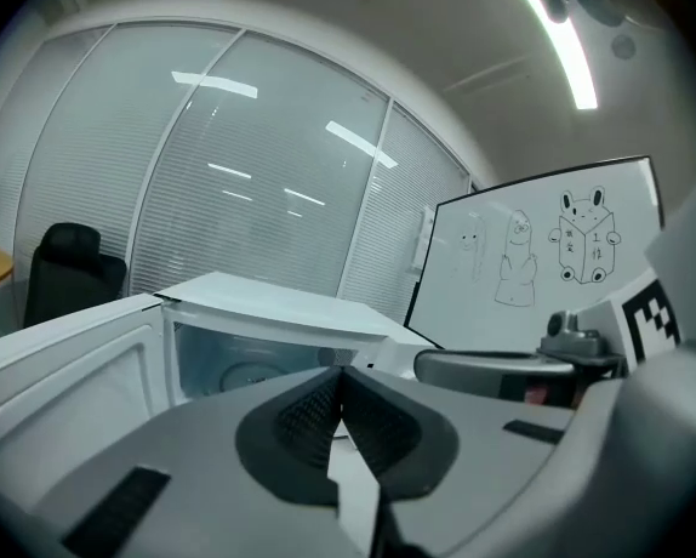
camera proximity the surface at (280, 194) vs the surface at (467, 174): surface at (280, 194)
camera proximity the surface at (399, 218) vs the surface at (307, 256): surface at (307, 256)
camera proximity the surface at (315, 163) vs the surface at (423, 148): surface at (315, 163)
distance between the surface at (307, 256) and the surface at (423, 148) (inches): 48.7
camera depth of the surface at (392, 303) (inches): 49.5
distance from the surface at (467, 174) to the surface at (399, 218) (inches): 43.5
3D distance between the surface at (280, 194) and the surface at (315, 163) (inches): 10.5
